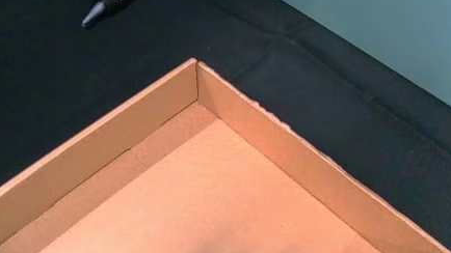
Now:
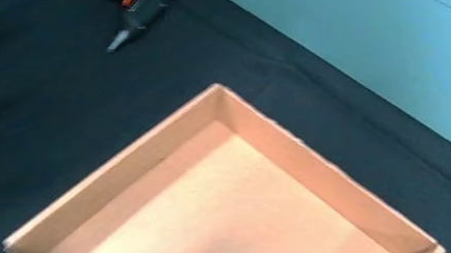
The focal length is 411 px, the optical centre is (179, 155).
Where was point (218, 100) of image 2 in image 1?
[196, 78]
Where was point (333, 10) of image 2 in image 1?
out of view
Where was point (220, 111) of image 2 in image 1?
[200, 91]
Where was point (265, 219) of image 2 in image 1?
[245, 222]
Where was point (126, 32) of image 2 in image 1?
[101, 4]
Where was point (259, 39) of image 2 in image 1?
[257, 10]
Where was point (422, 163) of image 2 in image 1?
[449, 157]
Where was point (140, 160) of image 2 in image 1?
[98, 149]
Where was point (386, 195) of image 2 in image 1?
[399, 196]
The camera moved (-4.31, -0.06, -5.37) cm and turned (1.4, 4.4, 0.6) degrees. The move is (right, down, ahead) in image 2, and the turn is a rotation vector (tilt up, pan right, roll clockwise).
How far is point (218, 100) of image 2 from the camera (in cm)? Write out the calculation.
In image 1: (196, 78)
Lens distortion: small
Corrected for the turn = (196, 78) rotated by (-1.4, -4.4, -0.6) degrees = (164, 88)
Shift in x = 164 - 218 = -54 px
Pixels from centre = 164 - 179 = -15 px
Depth = (focal length × move right - pixels from centre × move ahead) / shift = (411 × (-4.31) - (-15) × (-5.37)) / (-54) = (-1771.41 - 80.55) / (-54) = -1851.96 / (-54) = 34.3 cm
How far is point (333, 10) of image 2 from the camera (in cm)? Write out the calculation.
In image 1: out of view, so can't triangulate
Depth ≈ 69.0 cm
